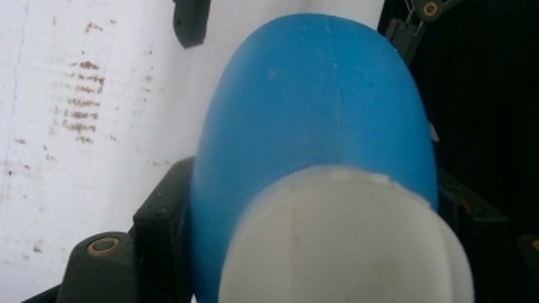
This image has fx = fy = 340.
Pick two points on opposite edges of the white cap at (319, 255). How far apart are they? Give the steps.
Physical size ≈ 4.2 cm
Edges: (228, 255), (463, 255)
Size in the image = 463 − 228 = 235 px
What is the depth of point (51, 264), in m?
0.327
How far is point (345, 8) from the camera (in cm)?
29.5
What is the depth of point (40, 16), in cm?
29.9
